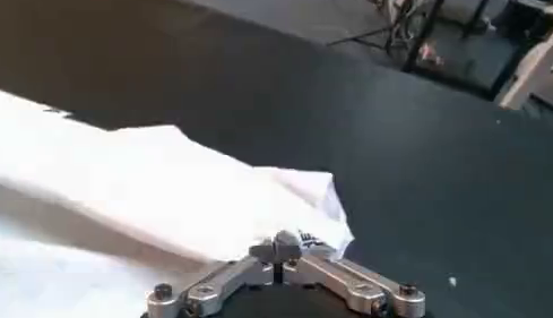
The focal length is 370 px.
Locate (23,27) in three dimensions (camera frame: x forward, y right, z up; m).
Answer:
(0.427, -0.308, 0.159)

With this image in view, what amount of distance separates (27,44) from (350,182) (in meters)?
0.388

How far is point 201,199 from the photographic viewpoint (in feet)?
0.893

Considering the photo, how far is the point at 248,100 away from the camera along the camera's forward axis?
40.7 centimetres

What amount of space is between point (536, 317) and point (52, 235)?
353mm

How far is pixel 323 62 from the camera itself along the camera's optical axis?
505 millimetres

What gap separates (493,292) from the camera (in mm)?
288

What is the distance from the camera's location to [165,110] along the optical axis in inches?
14.41

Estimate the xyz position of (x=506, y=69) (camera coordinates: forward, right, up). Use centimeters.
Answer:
(223.0, 134.8, 52.5)

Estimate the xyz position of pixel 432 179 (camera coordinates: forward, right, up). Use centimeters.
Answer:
(37.2, 15.3, -2.0)

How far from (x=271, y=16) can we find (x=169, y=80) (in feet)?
8.536

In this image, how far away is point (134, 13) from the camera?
510mm

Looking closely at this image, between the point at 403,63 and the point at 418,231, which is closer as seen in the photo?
the point at 418,231

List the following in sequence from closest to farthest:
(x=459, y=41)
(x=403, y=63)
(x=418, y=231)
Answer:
(x=418, y=231)
(x=403, y=63)
(x=459, y=41)

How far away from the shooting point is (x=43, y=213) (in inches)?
9.98

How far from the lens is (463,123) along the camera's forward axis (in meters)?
0.460

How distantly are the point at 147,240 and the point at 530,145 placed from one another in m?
0.450

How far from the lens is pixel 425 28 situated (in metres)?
2.182

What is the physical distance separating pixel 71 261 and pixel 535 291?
1.129ft

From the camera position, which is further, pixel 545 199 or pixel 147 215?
pixel 545 199

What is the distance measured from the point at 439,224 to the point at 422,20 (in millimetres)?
2359

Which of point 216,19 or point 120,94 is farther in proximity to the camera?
point 216,19

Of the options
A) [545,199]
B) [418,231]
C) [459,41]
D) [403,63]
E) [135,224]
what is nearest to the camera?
[135,224]
